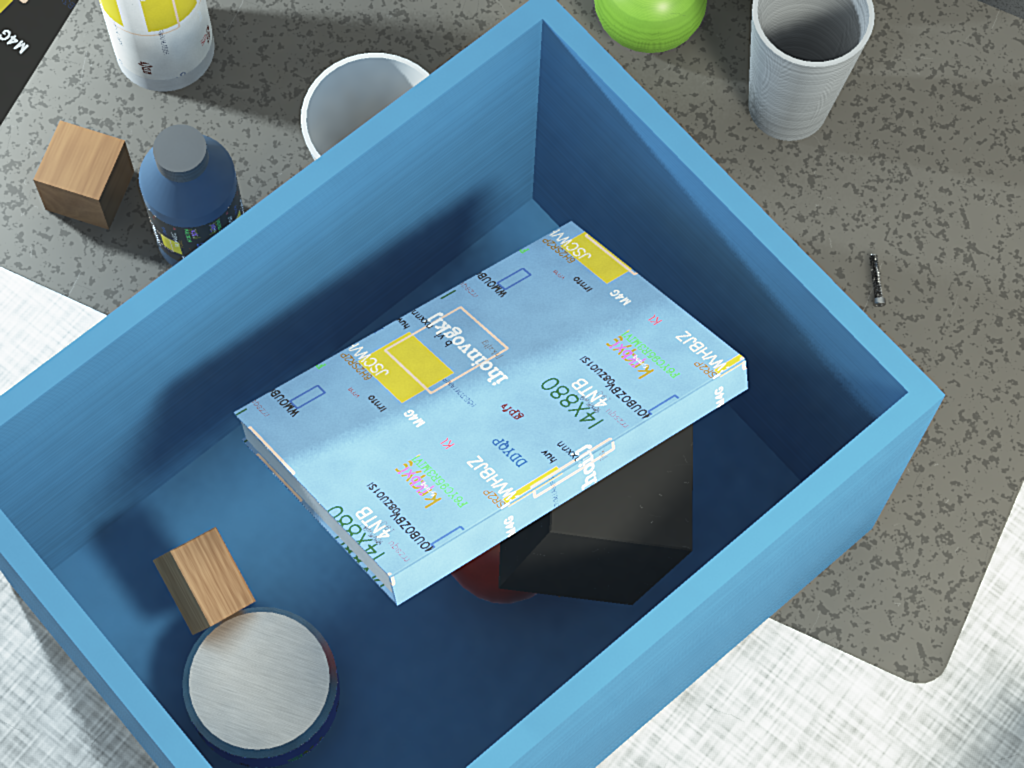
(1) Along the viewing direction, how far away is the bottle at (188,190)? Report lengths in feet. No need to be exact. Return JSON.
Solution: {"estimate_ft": 4}
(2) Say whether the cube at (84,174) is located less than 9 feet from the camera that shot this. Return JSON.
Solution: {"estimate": true}
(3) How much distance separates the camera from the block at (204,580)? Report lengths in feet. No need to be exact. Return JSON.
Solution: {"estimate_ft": 4}
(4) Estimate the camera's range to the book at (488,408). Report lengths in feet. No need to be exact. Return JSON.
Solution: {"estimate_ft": 4}
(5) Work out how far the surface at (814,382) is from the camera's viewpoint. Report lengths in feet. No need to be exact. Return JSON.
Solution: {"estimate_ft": 4}
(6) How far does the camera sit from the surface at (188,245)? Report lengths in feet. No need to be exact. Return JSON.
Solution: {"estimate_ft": 4}
